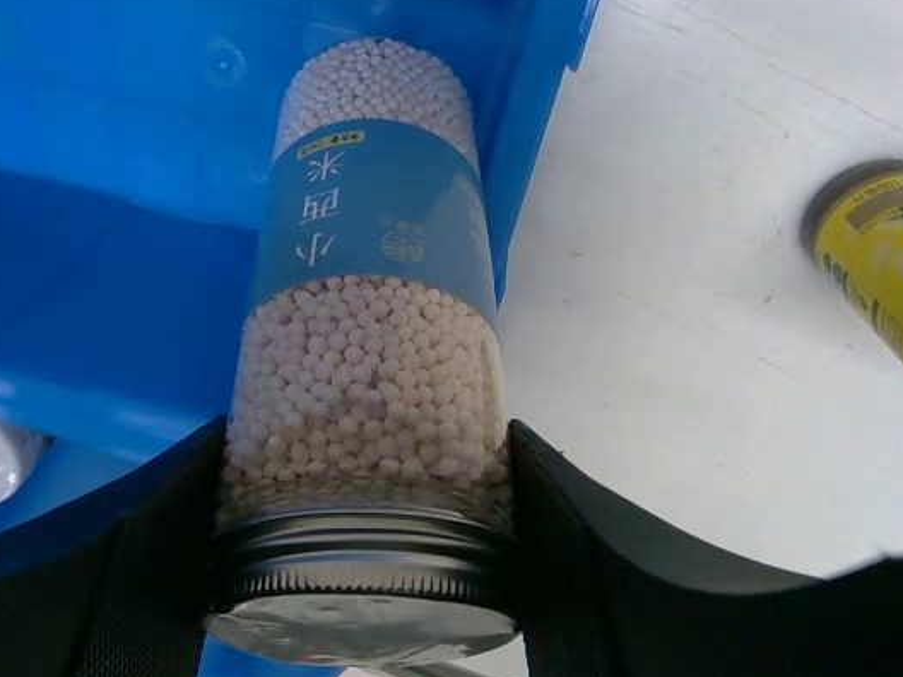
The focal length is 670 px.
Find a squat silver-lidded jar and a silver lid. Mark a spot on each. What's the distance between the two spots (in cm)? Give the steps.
Squat silver-lidded jar: at (366, 515), depth ≈ 10.0 cm
Silver lid: at (351, 587), depth ≈ 9.7 cm
Difference across the image ≈ 1.0 cm
Depth difference = 10.0 − 9.7 = 0.3 cm
Straight-line distance = √(difference across the image² + depth difference²) = √(1.0² + 0.3²) = 1.0 cm
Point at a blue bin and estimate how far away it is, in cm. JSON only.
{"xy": [65, 94], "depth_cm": 24.7}
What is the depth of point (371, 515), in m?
0.100
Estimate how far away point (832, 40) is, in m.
0.205
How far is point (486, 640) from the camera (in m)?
0.116
